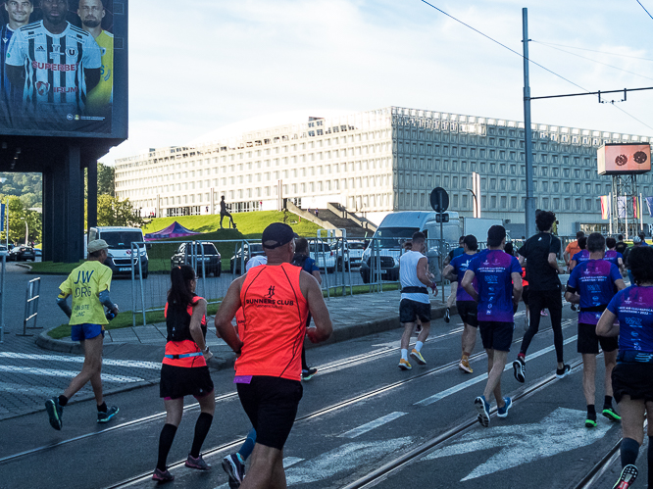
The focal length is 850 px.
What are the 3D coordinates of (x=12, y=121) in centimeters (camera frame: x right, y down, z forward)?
(-1534, -608, 4234)

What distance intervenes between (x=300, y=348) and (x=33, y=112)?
135ft

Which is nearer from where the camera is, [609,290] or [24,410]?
[609,290]

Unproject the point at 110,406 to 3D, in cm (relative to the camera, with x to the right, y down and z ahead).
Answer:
(-234, 175, 952)

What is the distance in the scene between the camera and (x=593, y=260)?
8.46 meters

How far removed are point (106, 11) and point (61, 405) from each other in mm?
39277

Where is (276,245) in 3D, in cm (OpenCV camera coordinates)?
(-28, 0, 484)

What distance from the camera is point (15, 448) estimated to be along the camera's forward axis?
25.8 feet

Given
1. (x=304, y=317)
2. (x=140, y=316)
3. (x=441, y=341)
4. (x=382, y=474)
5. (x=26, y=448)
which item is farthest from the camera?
(x=140, y=316)

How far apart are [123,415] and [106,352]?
483cm

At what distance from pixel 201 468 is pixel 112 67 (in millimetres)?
40299

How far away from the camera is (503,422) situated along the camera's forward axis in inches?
315

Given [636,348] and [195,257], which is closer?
[636,348]

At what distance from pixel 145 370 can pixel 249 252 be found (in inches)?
208

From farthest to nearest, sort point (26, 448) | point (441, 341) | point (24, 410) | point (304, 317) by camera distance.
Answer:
point (441, 341)
point (24, 410)
point (26, 448)
point (304, 317)

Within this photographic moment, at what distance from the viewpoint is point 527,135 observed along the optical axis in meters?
27.5

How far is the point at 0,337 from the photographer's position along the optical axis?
1512 centimetres

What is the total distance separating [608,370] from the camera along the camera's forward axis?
8128mm

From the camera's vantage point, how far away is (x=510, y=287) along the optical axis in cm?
816

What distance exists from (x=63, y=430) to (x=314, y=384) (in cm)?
327

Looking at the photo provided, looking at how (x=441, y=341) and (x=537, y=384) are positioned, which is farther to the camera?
(x=441, y=341)

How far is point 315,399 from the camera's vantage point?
9746 millimetres

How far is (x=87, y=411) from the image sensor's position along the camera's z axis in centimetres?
963
